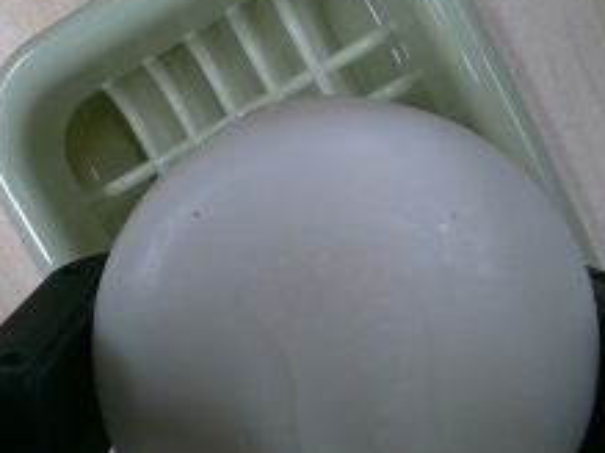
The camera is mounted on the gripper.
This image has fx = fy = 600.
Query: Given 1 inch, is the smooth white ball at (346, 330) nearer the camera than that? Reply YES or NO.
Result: NO.
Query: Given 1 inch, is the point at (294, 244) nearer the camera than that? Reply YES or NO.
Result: NO.
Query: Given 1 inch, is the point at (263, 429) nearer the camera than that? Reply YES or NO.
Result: NO.
